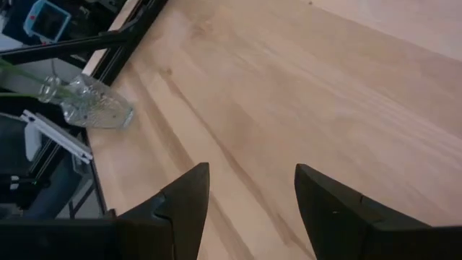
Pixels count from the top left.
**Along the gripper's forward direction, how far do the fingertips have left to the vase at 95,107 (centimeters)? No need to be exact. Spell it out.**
twenty-six centimetres

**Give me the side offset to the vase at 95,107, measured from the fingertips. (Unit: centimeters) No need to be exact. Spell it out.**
left: twenty-three centimetres

